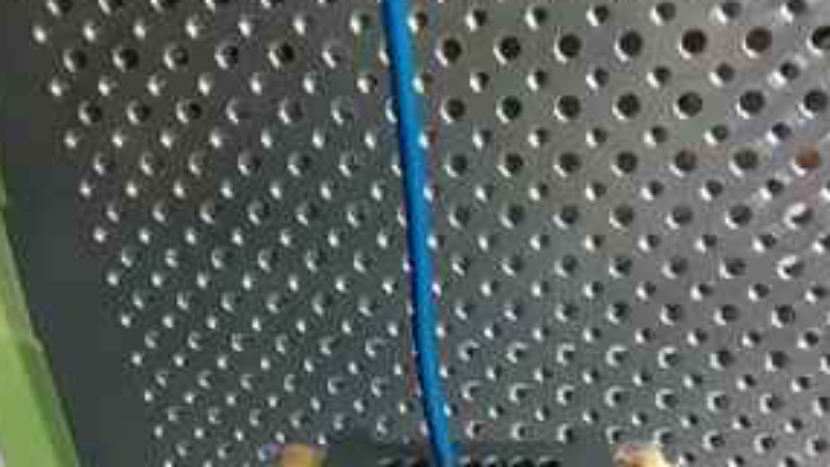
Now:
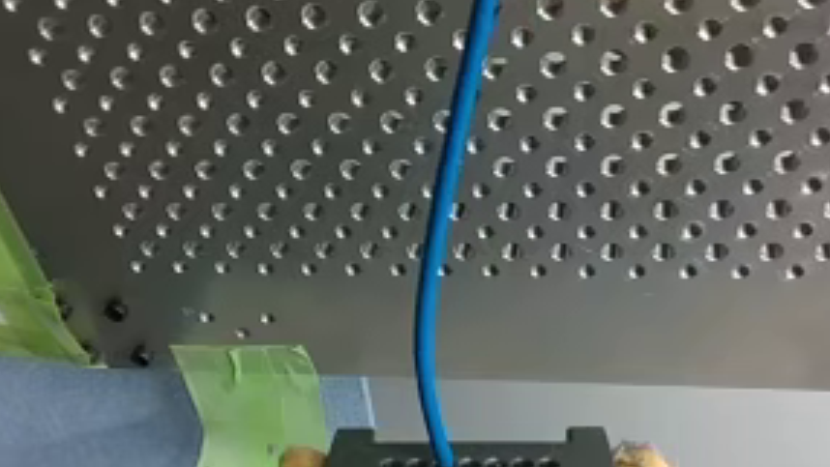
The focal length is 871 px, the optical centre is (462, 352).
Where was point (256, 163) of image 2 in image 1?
[303, 415]
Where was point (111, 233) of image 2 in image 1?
[162, 466]
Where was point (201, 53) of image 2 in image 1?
[271, 326]
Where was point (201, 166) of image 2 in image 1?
[254, 414]
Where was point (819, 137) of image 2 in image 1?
[793, 426]
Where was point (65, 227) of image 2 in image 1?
[120, 458]
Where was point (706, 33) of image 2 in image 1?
[696, 339]
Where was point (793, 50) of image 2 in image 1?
[768, 357]
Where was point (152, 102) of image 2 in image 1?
[221, 361]
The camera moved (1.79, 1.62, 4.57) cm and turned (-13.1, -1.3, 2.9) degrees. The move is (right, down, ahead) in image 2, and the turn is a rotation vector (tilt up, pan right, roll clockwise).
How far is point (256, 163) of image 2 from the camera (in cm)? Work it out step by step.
Same point in image 1: (303, 415)
Lens distortion: small
Corrected for the turn = (303, 415) rotated by (13.1, 1.3, -2.9) degrees = (320, 222)
Parallax in x = 320 - 256 = 64 px
Pixels from centre = 320 - 462 = -142 px
Depth = (focal length * move right - pixels from centre * move ahead) / parallax = (871 * 1.79 - (-142) * 4.57) / 64 = (1559.09 - (-648.94)) / 64 = 2208.03 / 64 = 34.5 cm
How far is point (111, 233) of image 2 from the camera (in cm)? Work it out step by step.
Same point in image 1: (162, 466)
Lens distortion: small
Corrected for the turn = (162, 466) rotated by (13.1, 1.3, -2.9) degrees = (187, 280)
Parallax in x = 187 - 111 = 76 px
Pixels from centre = 187 - 462 = -275 px
Depth = (focal length * move right - pixels from centre * move ahead) / parallax = (871 * 1.79 - (-275) * 4.57) / 76 = (1559.09 - (-1256.75)) / 76 = 2815.84 / 76 = 37.1 cm
